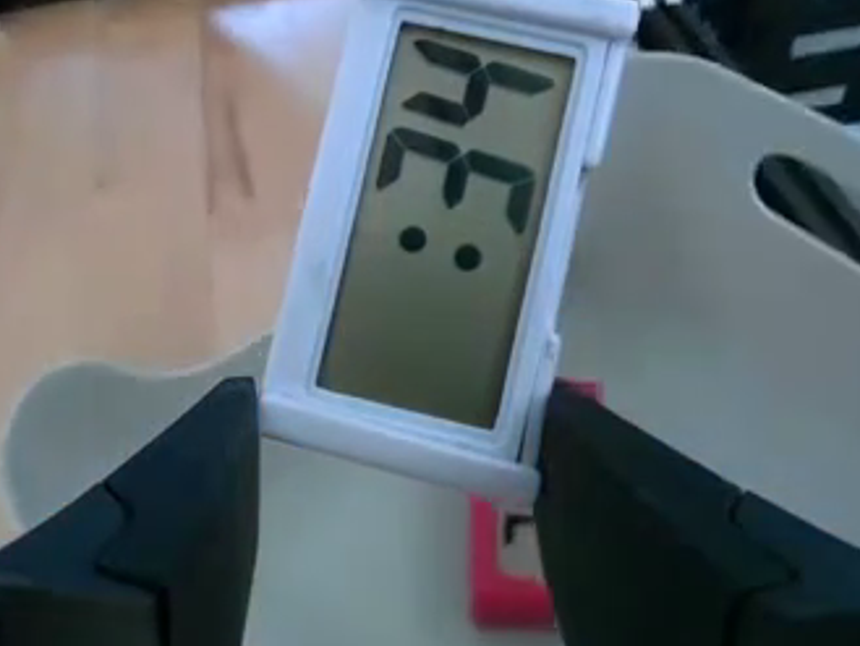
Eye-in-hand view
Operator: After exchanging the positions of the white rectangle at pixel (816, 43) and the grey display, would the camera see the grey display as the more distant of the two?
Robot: yes
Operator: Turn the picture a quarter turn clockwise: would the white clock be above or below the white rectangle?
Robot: above
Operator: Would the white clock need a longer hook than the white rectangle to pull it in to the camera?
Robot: no
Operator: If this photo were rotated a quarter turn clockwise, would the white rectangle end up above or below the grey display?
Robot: below
